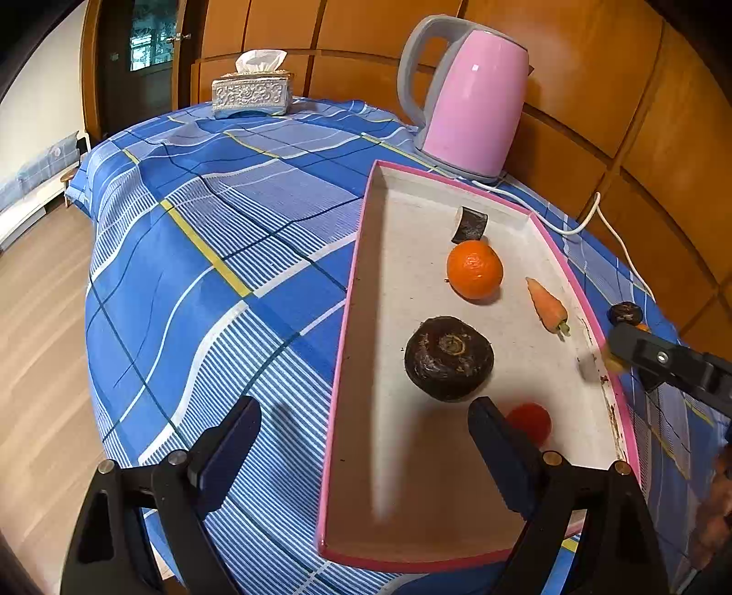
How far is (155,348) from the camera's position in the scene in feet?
0.514

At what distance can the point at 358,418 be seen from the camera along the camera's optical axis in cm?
12.1

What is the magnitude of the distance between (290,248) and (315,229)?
30 mm

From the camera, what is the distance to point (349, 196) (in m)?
0.252

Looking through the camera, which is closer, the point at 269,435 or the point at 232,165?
the point at 269,435

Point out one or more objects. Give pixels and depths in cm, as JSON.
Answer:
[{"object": "pink-rimmed tray", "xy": [350, 297], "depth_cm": 12.5}, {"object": "dark cut stub", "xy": [470, 224], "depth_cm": 20.9}, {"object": "tissue box", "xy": [251, 94], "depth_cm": 40.3}, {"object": "pink kettle", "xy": [471, 100], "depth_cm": 26.5}, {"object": "small red fruit", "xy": [530, 421], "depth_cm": 11.2}, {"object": "dark round fruit", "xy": [448, 358], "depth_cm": 12.2}]

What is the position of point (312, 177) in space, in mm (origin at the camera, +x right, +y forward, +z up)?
(-54, 268, 148)

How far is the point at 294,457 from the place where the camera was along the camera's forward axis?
0.115 m

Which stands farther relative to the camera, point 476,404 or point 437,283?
point 437,283

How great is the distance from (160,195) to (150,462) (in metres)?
0.242

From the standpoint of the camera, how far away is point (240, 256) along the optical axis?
172 mm

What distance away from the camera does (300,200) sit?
0.230 m

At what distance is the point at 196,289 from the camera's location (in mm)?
153

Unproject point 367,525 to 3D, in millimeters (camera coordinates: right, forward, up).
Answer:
(1, 91, -84)

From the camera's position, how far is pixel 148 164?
0.239m

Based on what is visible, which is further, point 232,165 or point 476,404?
point 232,165

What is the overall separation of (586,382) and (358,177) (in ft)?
0.971

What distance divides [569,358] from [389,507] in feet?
0.560
